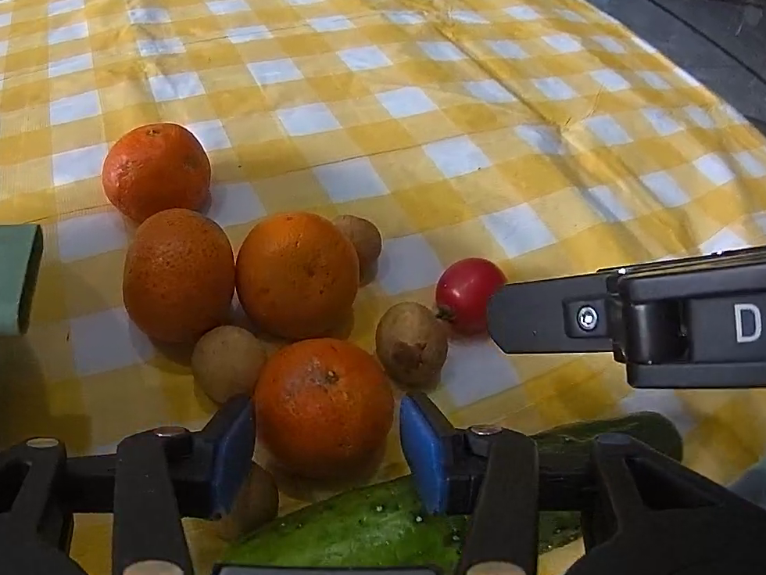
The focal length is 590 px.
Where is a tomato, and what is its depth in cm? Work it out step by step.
Position in the image: (464, 290)
Endpoints: (454, 328), (480, 258)
Span in the image = √((480 − 454)² + (328 − 258)²) = 75 px
True span ≈ 2.9 cm
Depth = focal length × true span ÷ span in the image = 590 × 2.9 ÷ 75 = 22.8 cm
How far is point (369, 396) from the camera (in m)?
0.168
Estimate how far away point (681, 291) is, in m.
0.077
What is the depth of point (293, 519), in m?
0.146
